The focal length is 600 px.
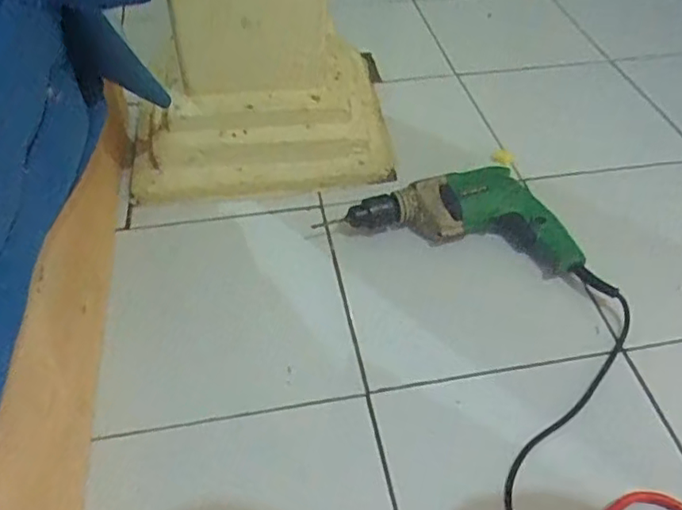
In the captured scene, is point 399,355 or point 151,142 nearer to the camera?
point 399,355

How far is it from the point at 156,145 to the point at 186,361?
12.36 inches

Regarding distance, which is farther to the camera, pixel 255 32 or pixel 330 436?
pixel 255 32

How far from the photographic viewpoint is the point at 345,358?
2.202ft

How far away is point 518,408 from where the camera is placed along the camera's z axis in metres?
0.639

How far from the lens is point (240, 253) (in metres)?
0.758

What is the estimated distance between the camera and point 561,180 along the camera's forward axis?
850 millimetres

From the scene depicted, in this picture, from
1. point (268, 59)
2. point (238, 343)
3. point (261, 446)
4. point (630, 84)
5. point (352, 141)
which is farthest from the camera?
point (630, 84)

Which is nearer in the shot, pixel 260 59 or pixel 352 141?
pixel 260 59

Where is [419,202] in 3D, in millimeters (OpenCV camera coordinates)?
(100, -67, 758)

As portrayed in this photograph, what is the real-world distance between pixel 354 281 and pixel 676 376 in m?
0.383

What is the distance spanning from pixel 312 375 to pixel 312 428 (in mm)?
56

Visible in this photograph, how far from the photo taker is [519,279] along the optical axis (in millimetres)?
763

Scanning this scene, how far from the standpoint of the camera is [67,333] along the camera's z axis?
575mm

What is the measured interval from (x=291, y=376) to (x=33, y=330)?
0.874 ft

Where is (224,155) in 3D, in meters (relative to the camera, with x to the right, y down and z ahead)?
(-0.157, -0.135, 0.812)

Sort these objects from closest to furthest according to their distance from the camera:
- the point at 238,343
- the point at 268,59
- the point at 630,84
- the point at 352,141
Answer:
1. the point at 238,343
2. the point at 268,59
3. the point at 352,141
4. the point at 630,84

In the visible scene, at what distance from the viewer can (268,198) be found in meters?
0.832

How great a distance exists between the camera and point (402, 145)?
93.7 cm

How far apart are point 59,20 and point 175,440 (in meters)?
0.414

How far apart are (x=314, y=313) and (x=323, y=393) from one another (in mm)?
105

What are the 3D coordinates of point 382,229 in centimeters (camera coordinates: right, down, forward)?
(5.4, -3.3, 77.9)

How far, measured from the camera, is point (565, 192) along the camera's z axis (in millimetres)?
871
